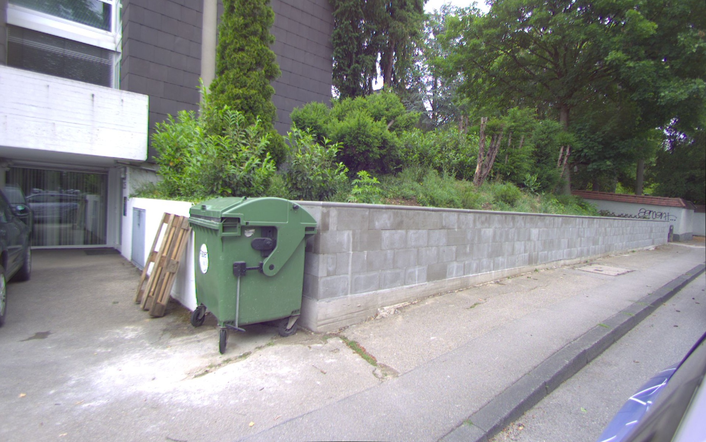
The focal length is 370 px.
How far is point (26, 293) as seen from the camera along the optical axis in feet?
17.0

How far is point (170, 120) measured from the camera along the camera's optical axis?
767 centimetres

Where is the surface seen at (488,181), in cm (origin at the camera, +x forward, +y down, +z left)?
(1222, -112, -470)

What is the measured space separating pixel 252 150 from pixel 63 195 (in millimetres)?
6948

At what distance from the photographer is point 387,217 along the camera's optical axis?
473 cm

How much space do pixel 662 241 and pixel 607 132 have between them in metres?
5.46

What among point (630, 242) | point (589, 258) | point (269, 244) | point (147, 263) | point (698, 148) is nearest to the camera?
point (269, 244)

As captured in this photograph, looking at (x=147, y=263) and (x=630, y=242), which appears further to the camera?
(x=630, y=242)

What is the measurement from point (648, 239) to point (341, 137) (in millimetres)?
14545

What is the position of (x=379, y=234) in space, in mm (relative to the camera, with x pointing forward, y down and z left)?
(4636, 220, -398)

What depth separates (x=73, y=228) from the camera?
9.34 metres

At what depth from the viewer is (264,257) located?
359 centimetres

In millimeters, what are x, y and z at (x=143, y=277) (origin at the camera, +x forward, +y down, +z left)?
(4884, 779, 2737)

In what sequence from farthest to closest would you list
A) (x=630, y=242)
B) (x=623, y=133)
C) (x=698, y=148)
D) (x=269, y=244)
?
1. (x=698, y=148)
2. (x=623, y=133)
3. (x=630, y=242)
4. (x=269, y=244)

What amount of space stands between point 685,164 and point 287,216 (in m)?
26.5

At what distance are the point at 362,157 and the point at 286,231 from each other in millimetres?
3884

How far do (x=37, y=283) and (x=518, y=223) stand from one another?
27.4ft

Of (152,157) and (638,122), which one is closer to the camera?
(152,157)

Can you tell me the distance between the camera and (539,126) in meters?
14.3

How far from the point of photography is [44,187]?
899 cm

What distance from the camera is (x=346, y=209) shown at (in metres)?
4.25

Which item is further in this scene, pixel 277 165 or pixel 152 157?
pixel 152 157

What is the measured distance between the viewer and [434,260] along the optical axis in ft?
17.8
